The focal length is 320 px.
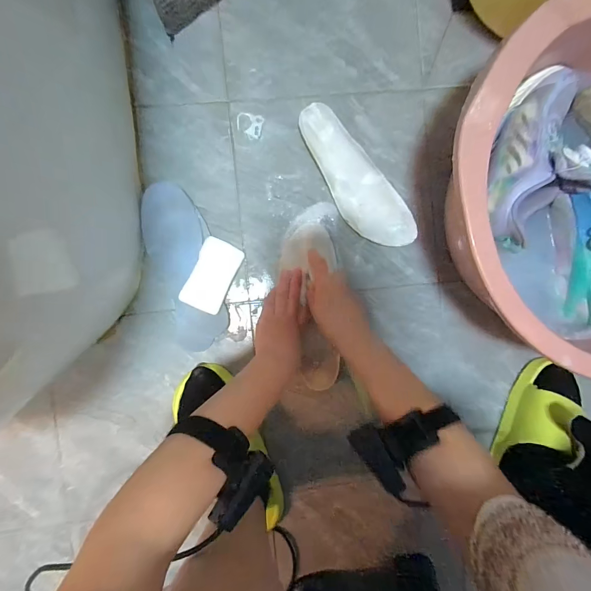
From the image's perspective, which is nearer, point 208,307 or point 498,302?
point 498,302

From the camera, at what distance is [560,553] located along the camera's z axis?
0.729ft

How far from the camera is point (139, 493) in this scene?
234 millimetres

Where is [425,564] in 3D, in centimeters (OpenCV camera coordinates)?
(18.5, 38.1, 45.7)

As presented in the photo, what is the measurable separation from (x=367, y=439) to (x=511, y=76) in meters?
0.401

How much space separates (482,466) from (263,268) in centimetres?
35.8

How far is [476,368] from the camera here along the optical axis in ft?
1.728

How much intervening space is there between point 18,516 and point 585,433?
0.818 metres

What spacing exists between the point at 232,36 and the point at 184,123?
5.85 inches

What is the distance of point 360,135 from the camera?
49.6 centimetres

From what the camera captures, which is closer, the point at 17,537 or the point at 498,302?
the point at 498,302

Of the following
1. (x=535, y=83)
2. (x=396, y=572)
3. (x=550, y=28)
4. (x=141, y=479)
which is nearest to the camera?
(x=141, y=479)

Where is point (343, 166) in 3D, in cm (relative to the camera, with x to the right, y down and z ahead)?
(7.3, -19.3, 48.4)

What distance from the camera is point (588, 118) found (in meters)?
0.408

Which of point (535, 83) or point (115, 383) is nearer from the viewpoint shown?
point (535, 83)

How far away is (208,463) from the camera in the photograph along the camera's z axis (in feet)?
0.868

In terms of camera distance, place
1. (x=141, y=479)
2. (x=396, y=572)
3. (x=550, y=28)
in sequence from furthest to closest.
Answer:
(x=396, y=572) → (x=550, y=28) → (x=141, y=479)

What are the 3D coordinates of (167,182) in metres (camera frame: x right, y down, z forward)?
(-0.183, -0.162, 0.461)

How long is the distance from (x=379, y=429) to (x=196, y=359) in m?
0.286

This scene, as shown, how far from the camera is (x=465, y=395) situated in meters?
0.524

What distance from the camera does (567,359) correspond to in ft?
1.168

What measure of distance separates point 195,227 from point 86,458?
0.387m

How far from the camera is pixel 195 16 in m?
0.461
